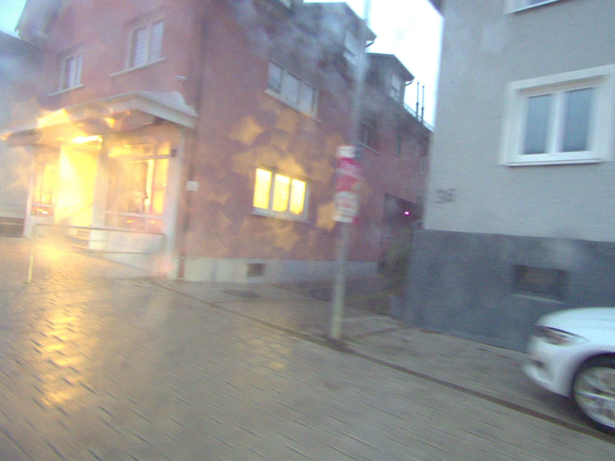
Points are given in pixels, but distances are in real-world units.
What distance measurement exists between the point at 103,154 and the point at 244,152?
3669 millimetres

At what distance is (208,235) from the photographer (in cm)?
927

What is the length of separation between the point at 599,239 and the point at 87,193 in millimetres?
13053

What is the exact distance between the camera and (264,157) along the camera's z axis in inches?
415

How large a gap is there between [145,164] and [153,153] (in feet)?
8.04

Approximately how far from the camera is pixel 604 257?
15.6 ft

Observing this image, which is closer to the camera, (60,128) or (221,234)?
(221,234)

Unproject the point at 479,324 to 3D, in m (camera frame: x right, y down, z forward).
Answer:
(2.71, 1.42, 5.77)

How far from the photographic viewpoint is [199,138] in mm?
8858

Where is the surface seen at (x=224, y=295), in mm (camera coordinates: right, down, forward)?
(-2087, 1588, 9743)

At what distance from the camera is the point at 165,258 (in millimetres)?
8573

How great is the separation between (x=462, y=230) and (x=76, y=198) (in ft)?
37.1

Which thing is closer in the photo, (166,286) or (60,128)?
(166,286)

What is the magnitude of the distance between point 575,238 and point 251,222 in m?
7.42

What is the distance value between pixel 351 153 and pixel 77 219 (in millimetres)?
10303

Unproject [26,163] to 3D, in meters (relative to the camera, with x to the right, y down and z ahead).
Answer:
(-12.17, -2.79, 17.39)

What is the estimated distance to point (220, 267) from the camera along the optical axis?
31.5 feet

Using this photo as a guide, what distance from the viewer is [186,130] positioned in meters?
8.60

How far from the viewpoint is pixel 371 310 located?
29.0 feet

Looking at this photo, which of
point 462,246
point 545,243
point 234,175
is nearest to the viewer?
point 545,243

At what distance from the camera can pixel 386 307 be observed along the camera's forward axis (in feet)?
30.6

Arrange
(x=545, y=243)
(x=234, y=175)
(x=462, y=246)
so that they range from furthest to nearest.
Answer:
1. (x=234, y=175)
2. (x=462, y=246)
3. (x=545, y=243)
